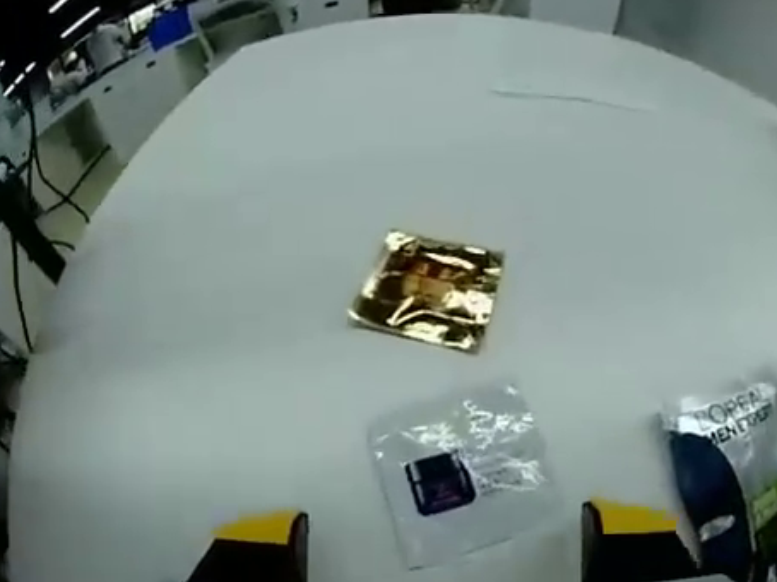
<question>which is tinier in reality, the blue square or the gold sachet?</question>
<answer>The blue square.</answer>
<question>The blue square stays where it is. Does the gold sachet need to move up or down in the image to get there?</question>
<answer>Down.</answer>
